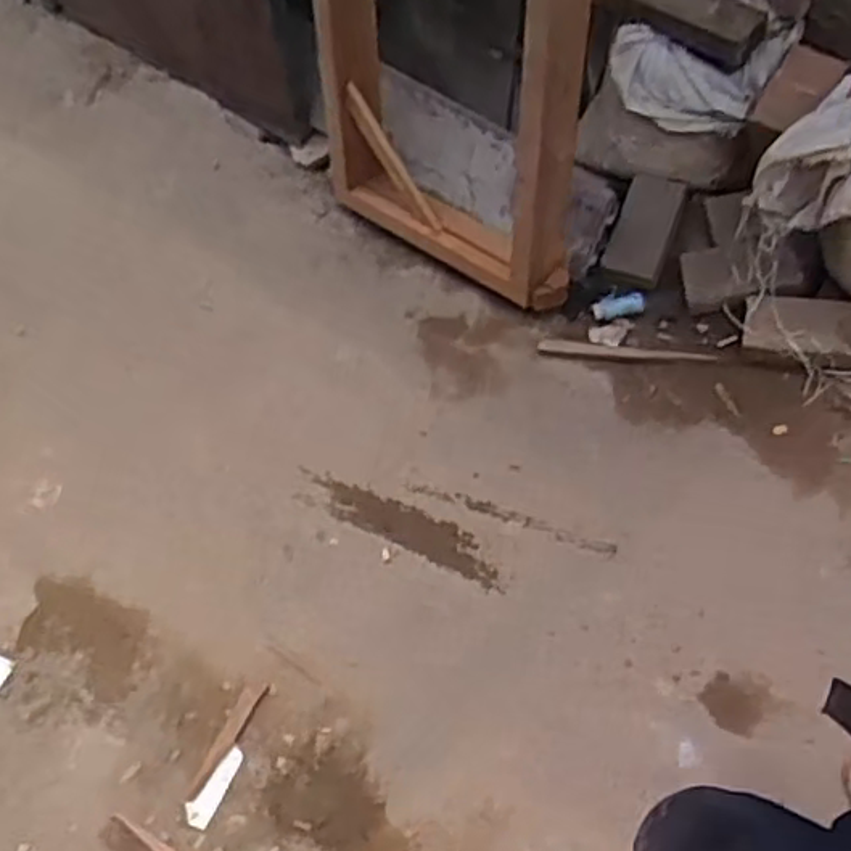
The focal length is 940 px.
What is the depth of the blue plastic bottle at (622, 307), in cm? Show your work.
Edges: (591, 312), (646, 300)
True size: about 10.5 cm
Size in pixels = sqrt((646 - 591)^2 + (312 - 300)^2) = 56 px
Distance from the camera = focal length * true size / size in pixels = 940 * 10.5 / 56 = 176.2 cm
